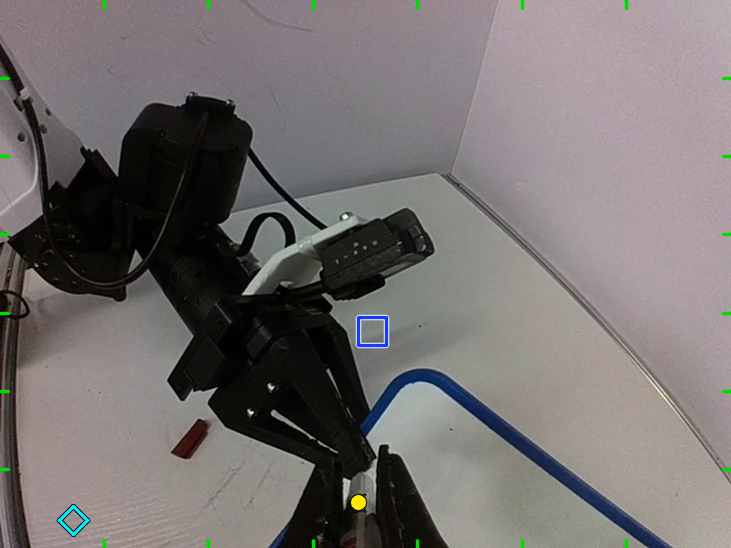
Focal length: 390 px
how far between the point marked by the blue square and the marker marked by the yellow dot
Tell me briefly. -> 13.7 inches or so.
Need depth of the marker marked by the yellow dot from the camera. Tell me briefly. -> Somewhere near 3.2 inches.
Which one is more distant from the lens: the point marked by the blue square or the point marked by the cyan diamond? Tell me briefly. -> The point marked by the blue square is more distant.
